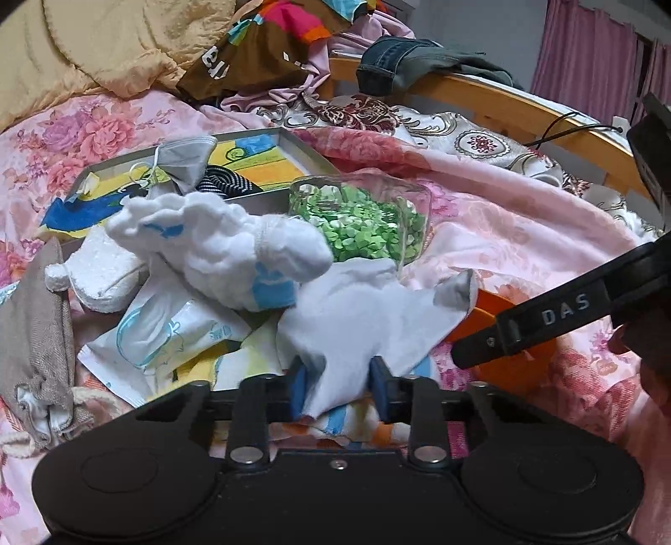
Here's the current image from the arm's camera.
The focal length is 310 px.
Operator: Quick one: the surface at <298, 170> or the surface at <194, 120>, which is farther out from the camera?
Robot: surface at <194, 120>
Operator: please estimate depth for the surface at <330, 295>
Answer in centimetres. Just the number.
Robot: 18.8
Operator: Checking: how far is the surface at <537, 413> from my camera right now in centimetres? Just the number.
Robot: 7.1
Operator: Which object has the greater depth, the surface at <539, 172> or the surface at <181, 199>?
Robot: surface at <539, 172>
Operator: Depth reading at the surface at <172, 216> in centimetres? Just the number.
Robot: 11.6
Operator: From the surface at <330, 295>, how far is the surface at <298, 170> in centimetres? Just the number.
Robot: 29.5
Operator: What is the distance between the surface at <194, 120> and the surface at <539, 172>, measured point to point in centimetres? Just the number.
Robot: 65.6
